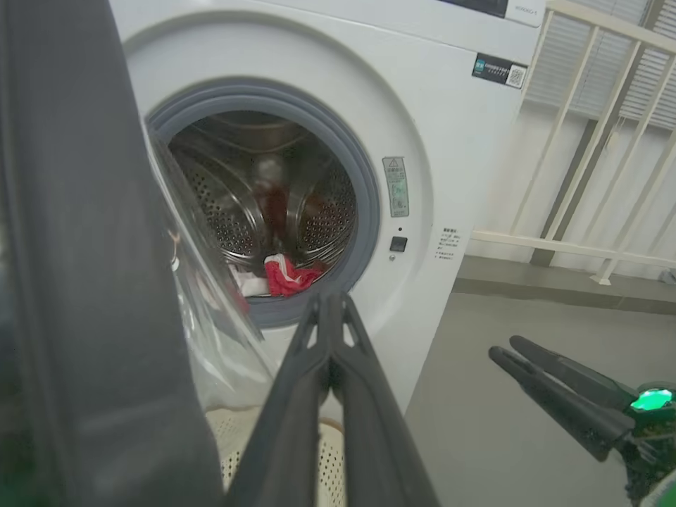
**How far is the white railing at (x=618, y=141) from where the picture was taken?**
1.431 m

**Let me know the depth of pixel (x=256, y=47).**
0.373 m

**Of pixel (x=581, y=67) and pixel (x=425, y=153), which sits deeper in the scene?**
Pixel (x=581, y=67)

**Is pixel (x=641, y=270) less than 1 m out from the lens?**
No

**How far into the scene is pixel (x=489, y=51), counting from the camera?**
0.391 m

**Pixel (x=615, y=52) — depth?**
1.299 m

